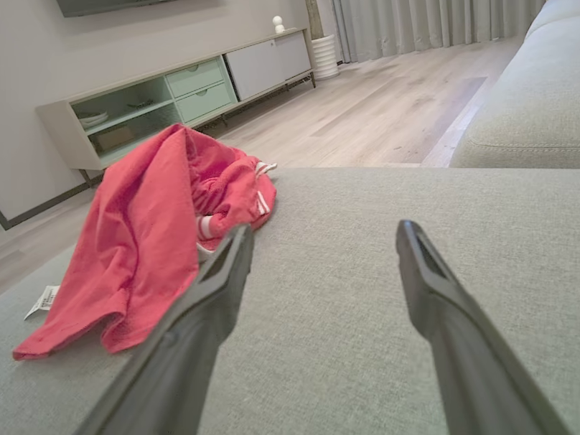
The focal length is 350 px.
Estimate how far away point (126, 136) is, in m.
2.040
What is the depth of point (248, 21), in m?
2.841
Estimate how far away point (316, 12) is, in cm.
312.9
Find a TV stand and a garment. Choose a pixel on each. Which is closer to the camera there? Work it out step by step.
TV stand: pixel (175, 97), depth ≈ 204.7 cm
Garment: pixel (154, 235), depth ≈ 30.2 cm
Comparison: 30.2 < 204.7
Closer to the camera: garment
